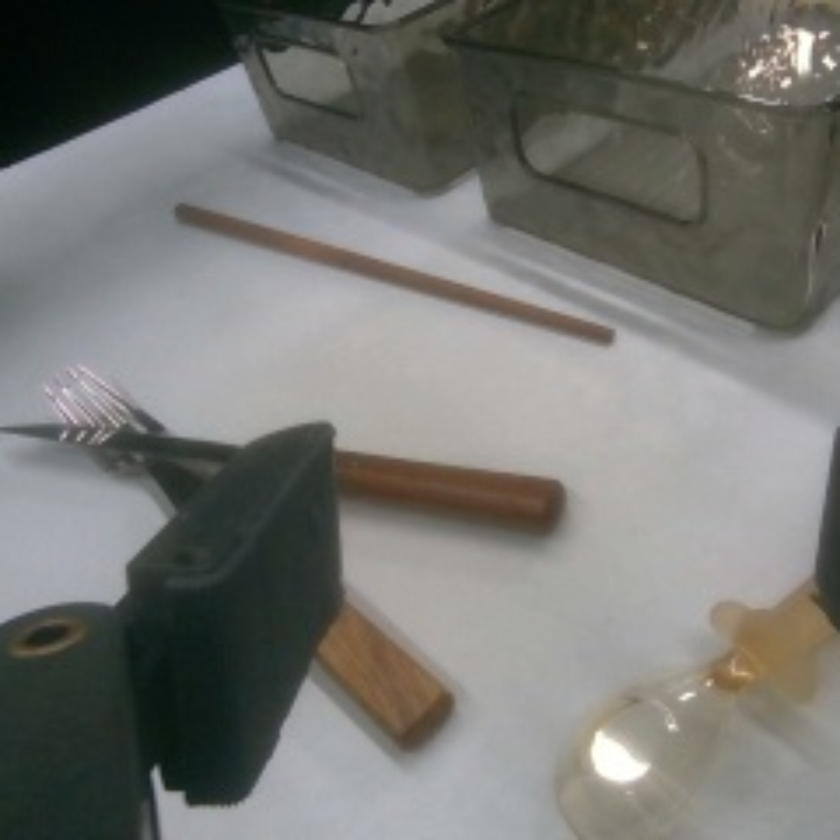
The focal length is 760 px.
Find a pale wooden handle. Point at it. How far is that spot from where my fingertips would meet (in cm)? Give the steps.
Where the fingertips would meet: at (570, 464), depth: about 11.2 cm
Pale wooden handle: at (390, 684), depth: about 17.3 cm
Ahead = object depth - fingertip depth = 17.3 - 11.2 = 6.1 cm
Right of the fingertips: about -3.6 cm
Down from the fingertips: about 5.4 cm
Straight-line distance = sqrt(ahead^2 + right^2 + down^2) = sqrt(6.1^2 + (-3.6)^2 + 5.4^2) = 8.9 cm
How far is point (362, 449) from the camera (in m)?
0.245
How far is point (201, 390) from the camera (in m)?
0.282
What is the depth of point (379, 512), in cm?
22.5
